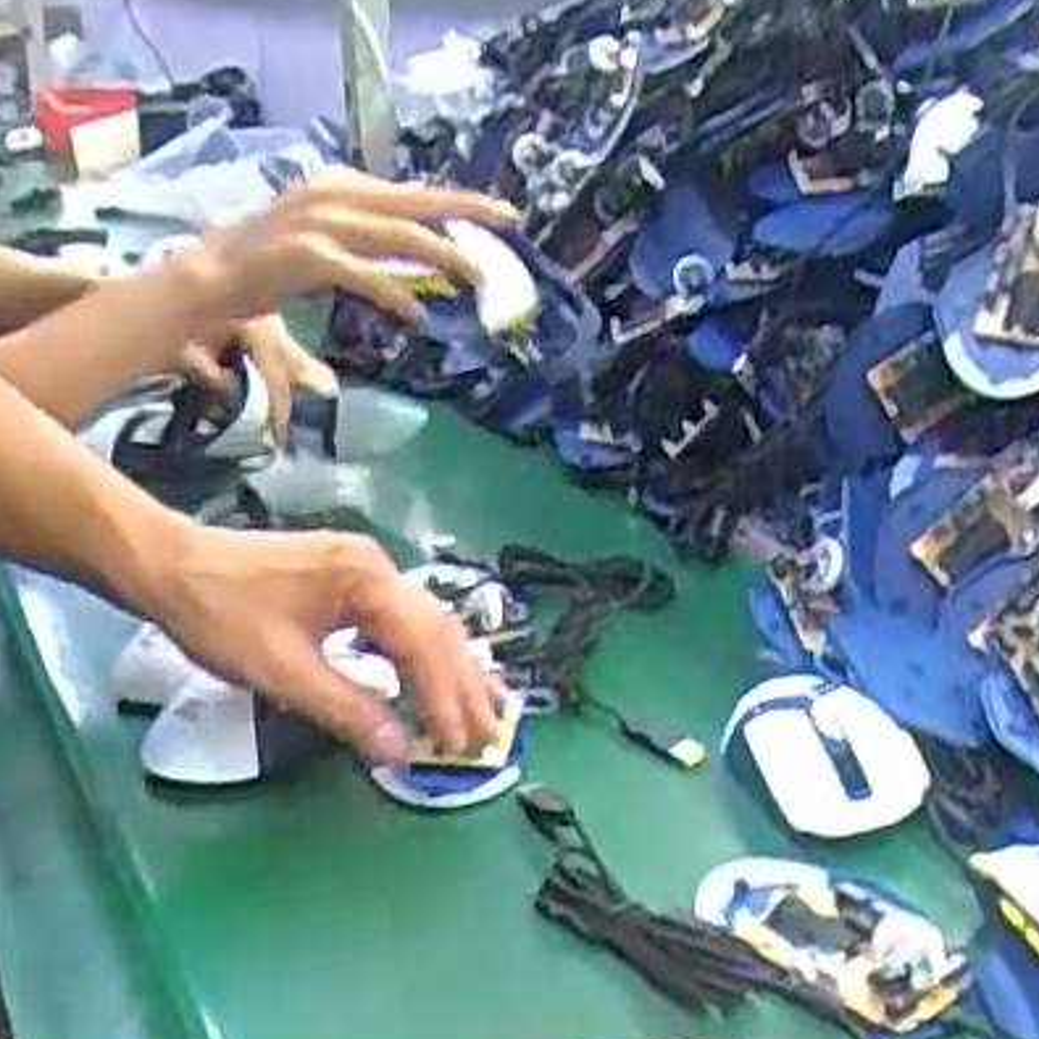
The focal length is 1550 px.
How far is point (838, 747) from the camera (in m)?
0.650
